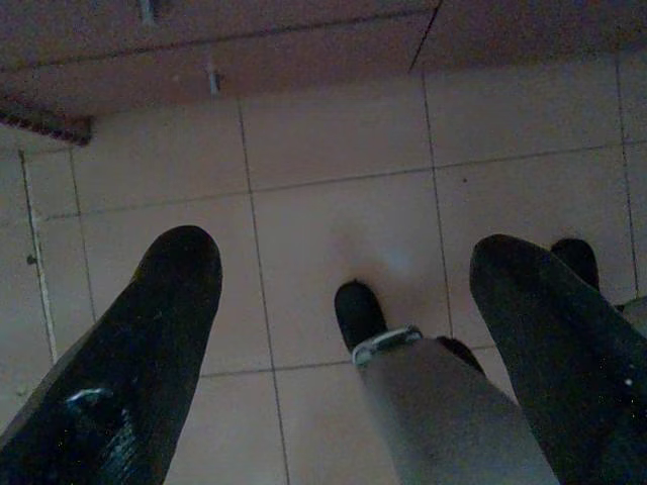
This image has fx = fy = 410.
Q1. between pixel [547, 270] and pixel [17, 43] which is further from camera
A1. pixel [17, 43]

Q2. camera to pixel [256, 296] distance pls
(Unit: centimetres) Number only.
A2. 65.8

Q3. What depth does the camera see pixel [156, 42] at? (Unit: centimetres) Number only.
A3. 42.9

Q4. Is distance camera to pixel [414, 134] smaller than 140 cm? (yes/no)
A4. Yes

